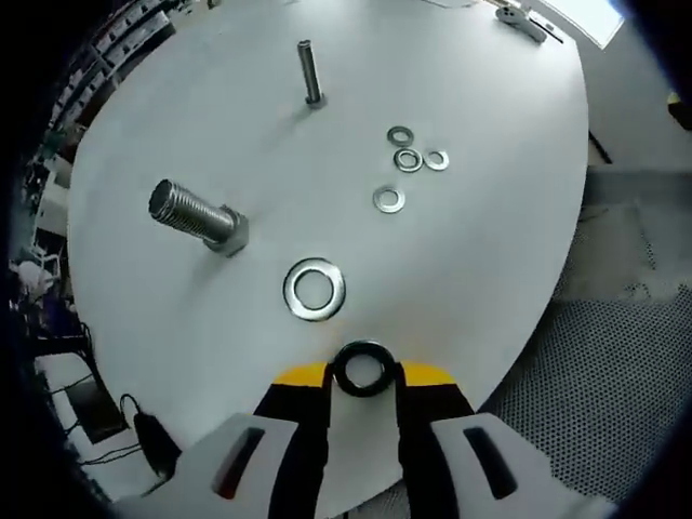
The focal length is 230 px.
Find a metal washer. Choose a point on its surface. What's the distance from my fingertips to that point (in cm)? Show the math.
Where the fingertips would meet: pixel (355, 349), depth ≈ 12.4 cm
Metal washer: pixel (320, 265), depth ≈ 13.1 cm
Ahead = object depth - fingertip depth = 13.1 - 12.4 = 0.7 cm
Right of the fingertips ≈ -2.0 cm
Down from the fingertips ≈ -4.8 cm
Total distance = √(ahead² + right² + down²) = √(0.7² + (-2.0)² + (-4.8)²) = 5.2 cm
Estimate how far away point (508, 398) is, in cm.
11.9
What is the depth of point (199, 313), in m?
0.13
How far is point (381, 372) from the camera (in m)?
0.12
